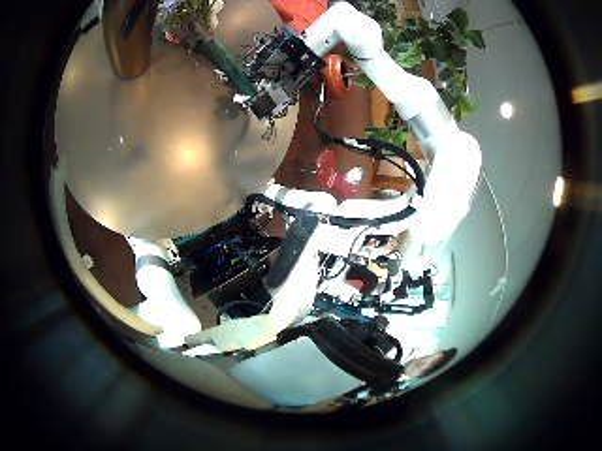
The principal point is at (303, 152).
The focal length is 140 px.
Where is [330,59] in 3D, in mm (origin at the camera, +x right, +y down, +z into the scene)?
(351, -1231, 1642)

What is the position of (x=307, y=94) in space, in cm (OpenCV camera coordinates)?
(6.0, -82.6, 194.3)

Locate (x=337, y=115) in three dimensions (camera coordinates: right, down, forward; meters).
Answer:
(0.679, -0.739, 2.730)

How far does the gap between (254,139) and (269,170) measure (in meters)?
0.126

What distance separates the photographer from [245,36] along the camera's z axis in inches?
14.40

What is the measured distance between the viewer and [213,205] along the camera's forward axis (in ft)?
1.118

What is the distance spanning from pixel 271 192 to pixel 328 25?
511mm

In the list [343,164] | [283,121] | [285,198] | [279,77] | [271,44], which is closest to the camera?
[271,44]

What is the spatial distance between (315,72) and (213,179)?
40.4 centimetres

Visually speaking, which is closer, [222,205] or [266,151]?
[222,205]

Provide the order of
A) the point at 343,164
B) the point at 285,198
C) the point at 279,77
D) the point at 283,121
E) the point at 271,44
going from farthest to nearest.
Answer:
the point at 343,164
the point at 283,121
the point at 285,198
the point at 279,77
the point at 271,44

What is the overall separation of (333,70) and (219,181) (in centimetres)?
182.0

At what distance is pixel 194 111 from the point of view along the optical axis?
290 mm

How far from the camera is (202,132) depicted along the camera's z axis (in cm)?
31.2

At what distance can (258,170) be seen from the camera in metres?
0.469

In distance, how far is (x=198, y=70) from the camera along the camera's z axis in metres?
0.278

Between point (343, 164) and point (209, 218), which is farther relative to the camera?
point (343, 164)

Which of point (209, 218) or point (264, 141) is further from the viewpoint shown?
point (264, 141)

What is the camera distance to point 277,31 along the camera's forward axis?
244mm

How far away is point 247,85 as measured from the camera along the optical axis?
37.0 centimetres

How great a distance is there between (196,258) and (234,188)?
0.301m

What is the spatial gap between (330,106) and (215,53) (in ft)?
7.745

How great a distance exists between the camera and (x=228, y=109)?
1.201 ft
